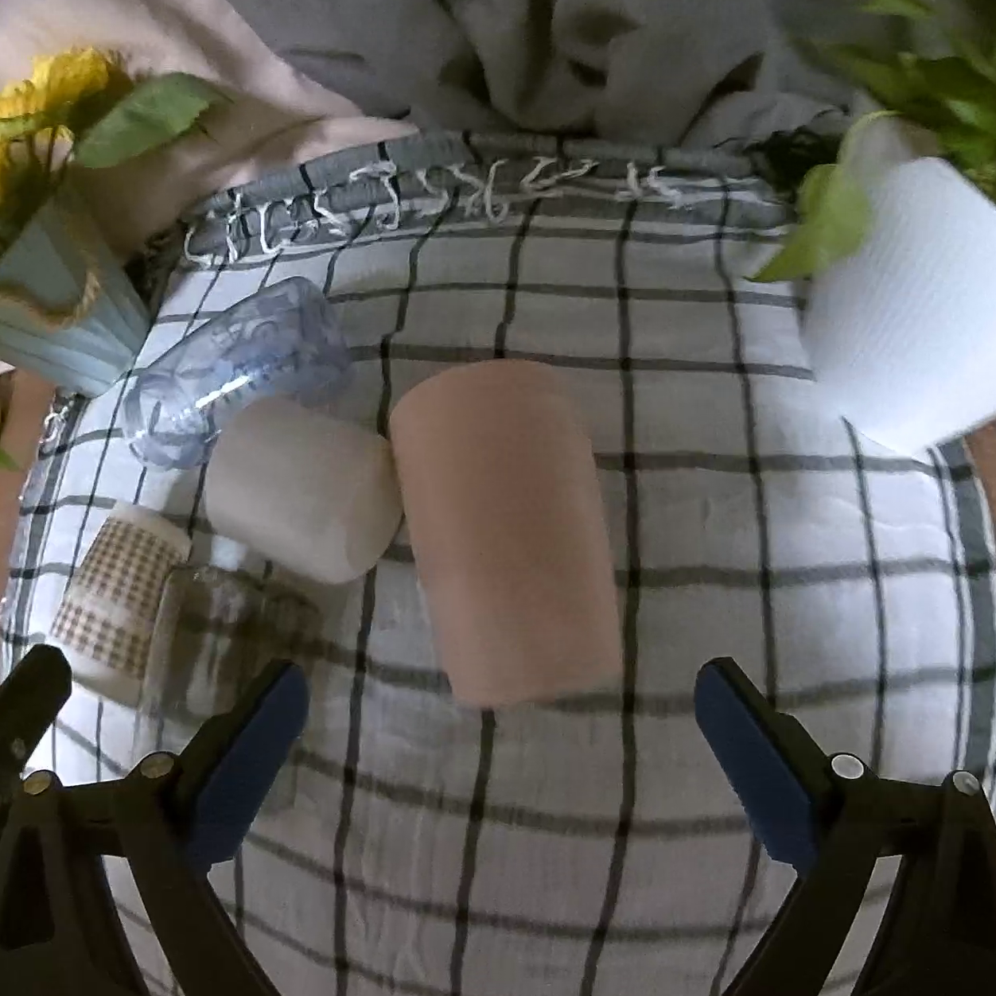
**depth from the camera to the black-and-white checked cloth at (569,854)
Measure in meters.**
About 0.167 m from the camera.

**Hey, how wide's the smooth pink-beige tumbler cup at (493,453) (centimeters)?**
About 6.7 cm.

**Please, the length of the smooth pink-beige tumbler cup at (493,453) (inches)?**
It's 4.4 in long.

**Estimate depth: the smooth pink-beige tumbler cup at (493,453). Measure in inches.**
Approximately 6.1 in.

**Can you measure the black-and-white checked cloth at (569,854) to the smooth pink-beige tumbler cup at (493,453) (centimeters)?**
Looks like 16.2 cm.

